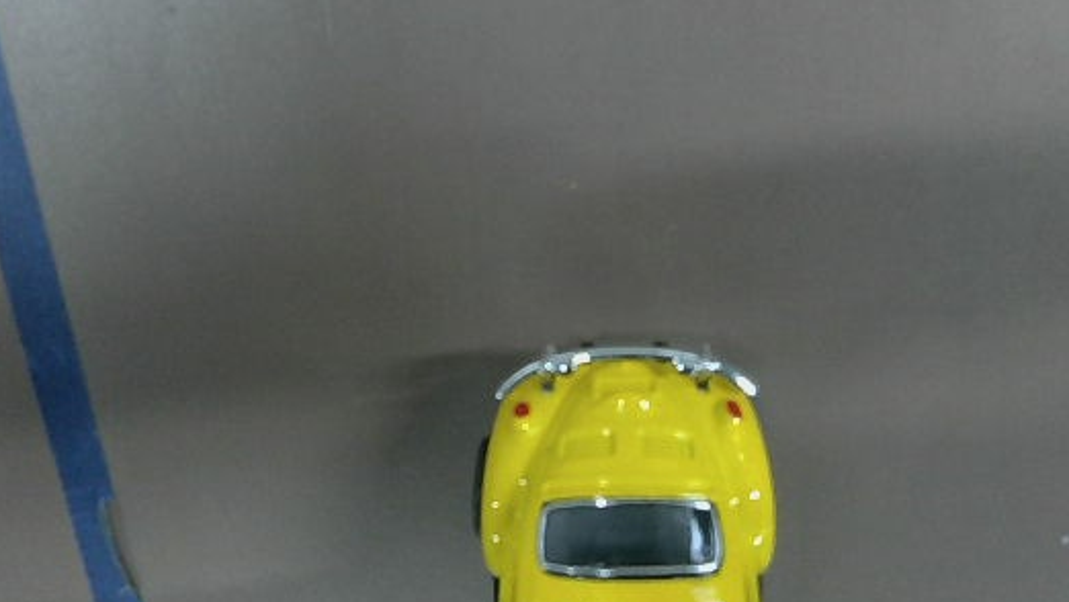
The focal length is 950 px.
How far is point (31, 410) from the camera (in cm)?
18.3
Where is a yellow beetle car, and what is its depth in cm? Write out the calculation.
Pixel: (625, 494)
Endpoints: (496, 586), (758, 586)
Size in pixels = 758 − 496 = 262 px
Real size ≈ 4.0 cm
Depth = focal length × real size / size in pixels = 950 × 4.0 / 262 = 14.5 cm
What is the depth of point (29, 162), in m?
0.17
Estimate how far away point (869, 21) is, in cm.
16.2
